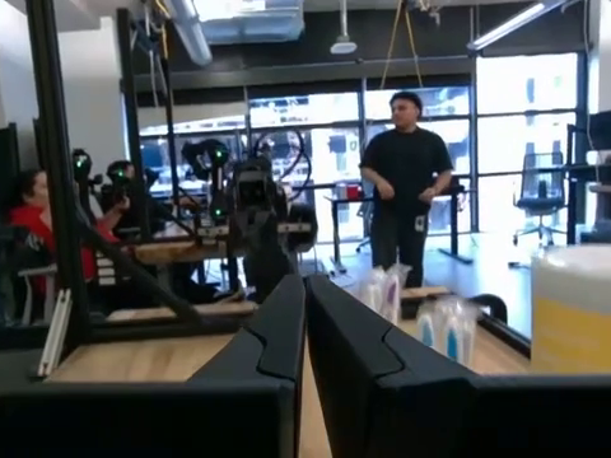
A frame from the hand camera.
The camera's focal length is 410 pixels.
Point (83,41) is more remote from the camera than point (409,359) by 3.4m.
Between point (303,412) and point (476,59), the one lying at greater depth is point (476,59).
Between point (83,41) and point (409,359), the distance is 4.3m.
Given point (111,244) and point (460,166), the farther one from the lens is point (460,166).
